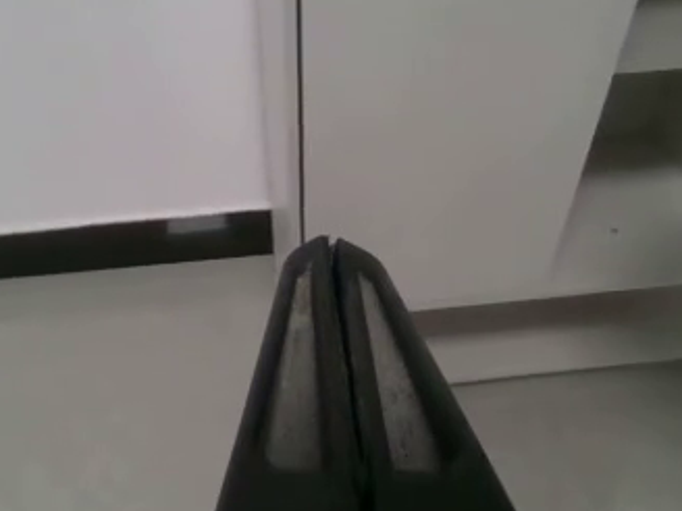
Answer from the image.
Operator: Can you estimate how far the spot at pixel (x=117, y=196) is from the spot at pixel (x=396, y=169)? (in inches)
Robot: Straight line: 14.3 inches.
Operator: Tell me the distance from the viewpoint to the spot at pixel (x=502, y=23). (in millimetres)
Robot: It's about 449 millimetres away.
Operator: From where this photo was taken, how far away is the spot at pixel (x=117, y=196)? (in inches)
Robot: Maybe 28.6 inches.
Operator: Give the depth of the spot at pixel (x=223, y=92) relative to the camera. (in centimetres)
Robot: That's 68.3 centimetres.
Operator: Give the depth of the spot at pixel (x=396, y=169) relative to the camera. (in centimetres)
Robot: Maybe 50.2 centimetres.
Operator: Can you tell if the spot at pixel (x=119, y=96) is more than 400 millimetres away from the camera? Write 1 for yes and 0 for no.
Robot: 1
